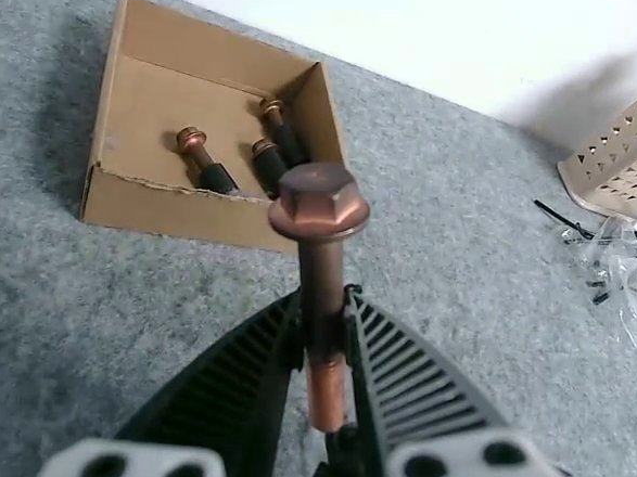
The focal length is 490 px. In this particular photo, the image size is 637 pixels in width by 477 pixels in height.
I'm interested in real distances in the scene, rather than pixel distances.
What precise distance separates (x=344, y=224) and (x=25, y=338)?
0.644 ft

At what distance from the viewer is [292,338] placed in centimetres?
11.8

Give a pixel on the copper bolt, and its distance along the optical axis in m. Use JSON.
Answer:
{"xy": [319, 208], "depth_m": 0.099}

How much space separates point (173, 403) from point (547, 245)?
510 millimetres

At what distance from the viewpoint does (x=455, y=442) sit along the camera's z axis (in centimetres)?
7.4

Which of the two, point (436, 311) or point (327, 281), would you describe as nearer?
point (327, 281)

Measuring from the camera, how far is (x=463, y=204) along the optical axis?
19.28 inches

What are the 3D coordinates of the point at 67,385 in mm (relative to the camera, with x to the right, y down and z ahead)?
(-113, 67, 226)

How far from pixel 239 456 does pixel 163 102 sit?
331mm

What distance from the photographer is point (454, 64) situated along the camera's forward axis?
54.8 cm

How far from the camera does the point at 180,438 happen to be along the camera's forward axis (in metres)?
0.08

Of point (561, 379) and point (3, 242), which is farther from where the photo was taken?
point (561, 379)

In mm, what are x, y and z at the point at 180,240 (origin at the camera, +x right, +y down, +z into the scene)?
(-84, 1, 301)

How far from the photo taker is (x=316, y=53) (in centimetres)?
51.7

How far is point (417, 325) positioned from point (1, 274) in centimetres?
25.6

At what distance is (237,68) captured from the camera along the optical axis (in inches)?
15.71

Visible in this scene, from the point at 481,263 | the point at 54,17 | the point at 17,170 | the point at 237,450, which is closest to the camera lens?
the point at 237,450

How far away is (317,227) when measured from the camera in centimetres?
10.0
